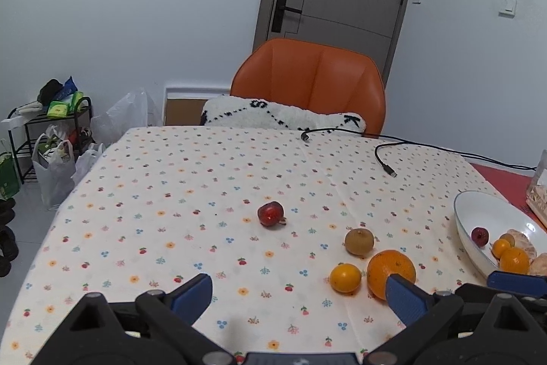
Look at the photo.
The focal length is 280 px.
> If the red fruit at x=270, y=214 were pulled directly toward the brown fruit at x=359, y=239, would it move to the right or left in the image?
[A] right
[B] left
A
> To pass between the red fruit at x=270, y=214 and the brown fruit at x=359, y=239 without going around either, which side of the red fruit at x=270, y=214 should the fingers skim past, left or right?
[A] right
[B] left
A
